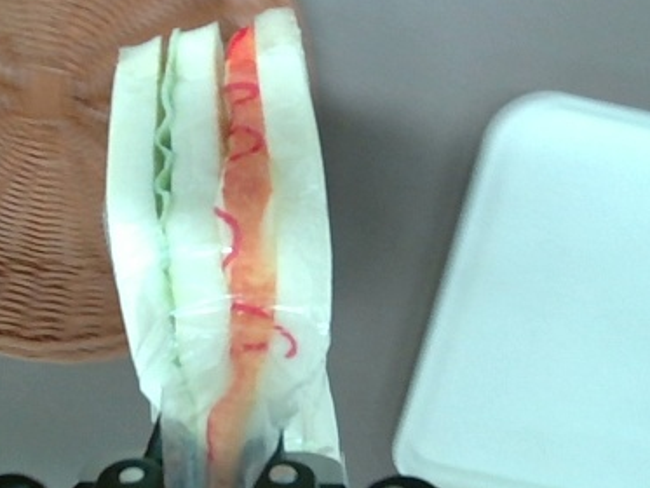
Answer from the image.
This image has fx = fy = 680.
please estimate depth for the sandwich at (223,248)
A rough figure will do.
0.14 m.
